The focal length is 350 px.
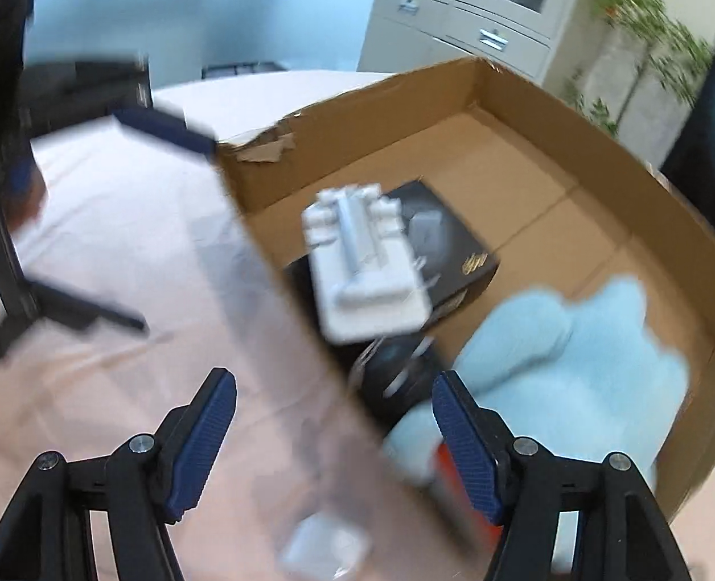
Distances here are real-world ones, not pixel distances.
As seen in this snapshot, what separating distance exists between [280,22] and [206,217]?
1568mm

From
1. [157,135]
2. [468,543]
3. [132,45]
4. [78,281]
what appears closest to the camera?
[157,135]

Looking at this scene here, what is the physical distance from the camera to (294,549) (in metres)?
0.182

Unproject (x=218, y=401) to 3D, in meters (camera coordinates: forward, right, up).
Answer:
(0.097, -0.041, -0.034)

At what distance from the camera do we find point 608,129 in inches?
37.96

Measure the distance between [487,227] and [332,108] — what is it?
0.208 metres

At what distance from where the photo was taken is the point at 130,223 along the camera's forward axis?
342mm

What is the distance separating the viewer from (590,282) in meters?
0.318

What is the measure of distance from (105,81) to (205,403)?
0.185m

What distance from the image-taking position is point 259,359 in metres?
0.281

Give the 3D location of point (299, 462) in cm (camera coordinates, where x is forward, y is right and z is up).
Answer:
(23.6, -4.1, -12.7)

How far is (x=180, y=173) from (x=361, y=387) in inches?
14.98

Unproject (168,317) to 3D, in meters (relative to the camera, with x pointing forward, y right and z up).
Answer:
(0.284, -0.170, -0.025)

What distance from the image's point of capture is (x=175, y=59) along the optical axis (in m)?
1.229

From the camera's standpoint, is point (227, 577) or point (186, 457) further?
point (227, 577)

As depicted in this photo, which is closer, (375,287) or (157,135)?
(157,135)

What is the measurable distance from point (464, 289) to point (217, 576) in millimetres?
288

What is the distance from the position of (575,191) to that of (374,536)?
431mm

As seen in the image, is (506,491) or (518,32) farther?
(518,32)

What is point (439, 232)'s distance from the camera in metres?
0.293

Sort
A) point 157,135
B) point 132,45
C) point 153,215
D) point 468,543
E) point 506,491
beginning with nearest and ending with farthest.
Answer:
point 506,491
point 157,135
point 468,543
point 153,215
point 132,45

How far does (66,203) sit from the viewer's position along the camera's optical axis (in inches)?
13.24

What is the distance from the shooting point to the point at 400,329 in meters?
0.232
